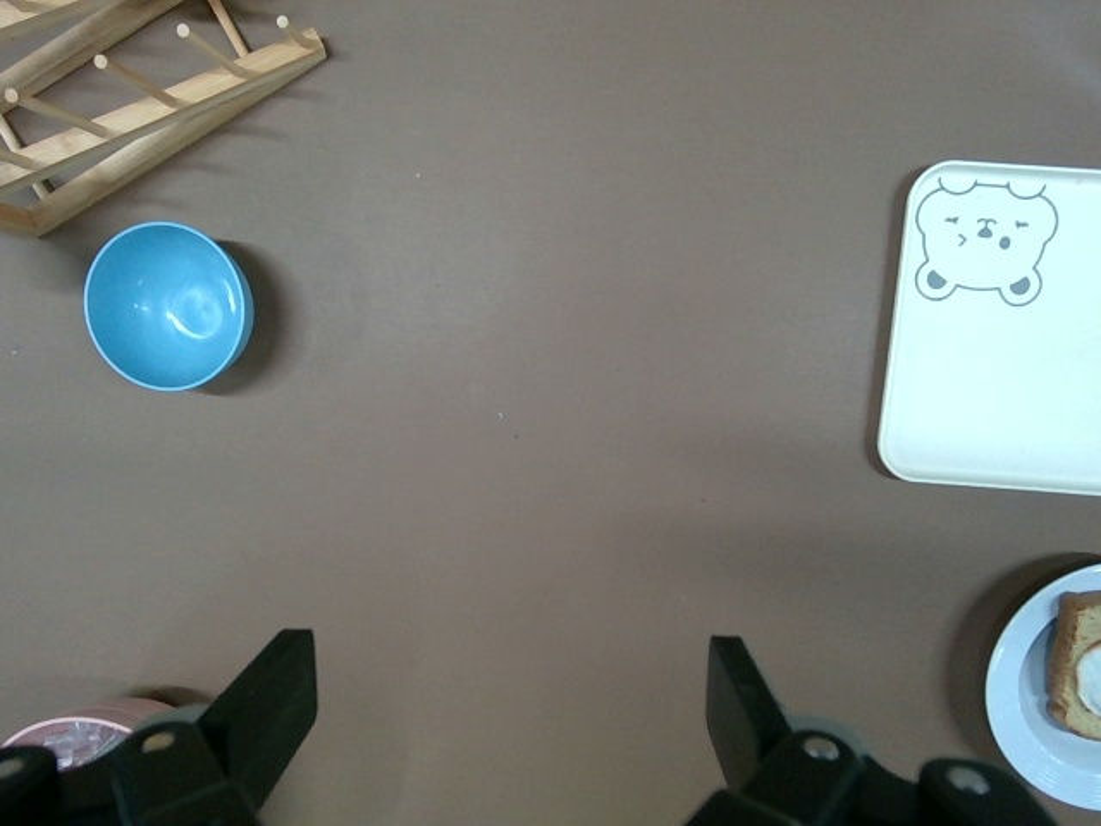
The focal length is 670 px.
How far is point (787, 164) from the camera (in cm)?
55.5
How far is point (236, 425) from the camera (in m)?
0.595
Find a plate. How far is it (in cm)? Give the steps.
Position in the image: (1053, 758)
Endpoints: (1043, 589), (1043, 790)
Size in the image = 790 - 589 = 201 px
Actual size ≈ 17.6 cm
Depth = focal length * actual size / size in the image = 670 * 17.6 / 201 = 58.7 cm
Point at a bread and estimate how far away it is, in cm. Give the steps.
Position in the image: (1076, 653)
Endpoints: (1074, 594), (1074, 732)
Size in the image = 732 - 594 = 138 px
Actual size ≈ 11.5 cm
Depth = focal length * actual size / size in the image = 670 * 11.5 / 138 = 55.8 cm
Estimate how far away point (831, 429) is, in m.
0.575
